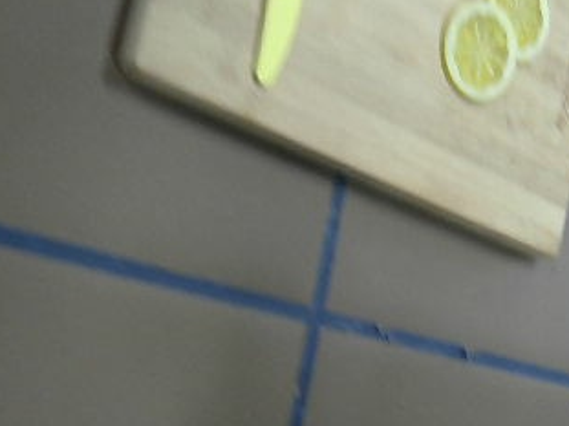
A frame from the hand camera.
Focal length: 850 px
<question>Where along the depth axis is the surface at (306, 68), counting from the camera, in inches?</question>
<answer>19.0 in</answer>
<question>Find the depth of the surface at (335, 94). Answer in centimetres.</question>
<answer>49.4 cm</answer>
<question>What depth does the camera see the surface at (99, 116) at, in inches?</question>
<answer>17.1 in</answer>
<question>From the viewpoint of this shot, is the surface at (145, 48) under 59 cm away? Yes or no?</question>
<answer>yes</answer>
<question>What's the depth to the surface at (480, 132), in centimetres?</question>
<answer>55.6 cm</answer>
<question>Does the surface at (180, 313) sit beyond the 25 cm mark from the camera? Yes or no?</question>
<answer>yes</answer>
